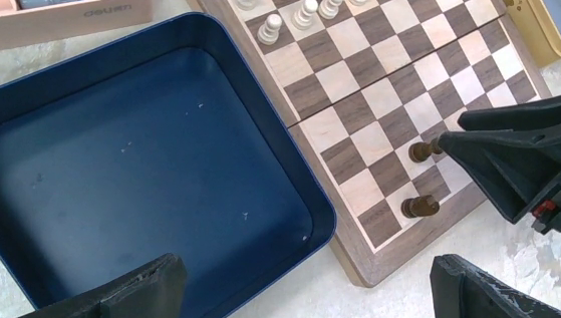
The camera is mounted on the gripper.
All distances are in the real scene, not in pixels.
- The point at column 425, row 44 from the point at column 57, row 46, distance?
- about 0.30m
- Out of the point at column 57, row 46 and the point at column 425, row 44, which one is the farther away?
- the point at column 425, row 44
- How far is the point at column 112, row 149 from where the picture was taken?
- about 0.33m
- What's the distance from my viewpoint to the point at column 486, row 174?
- about 0.29m
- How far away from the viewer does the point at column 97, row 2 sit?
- about 0.31m
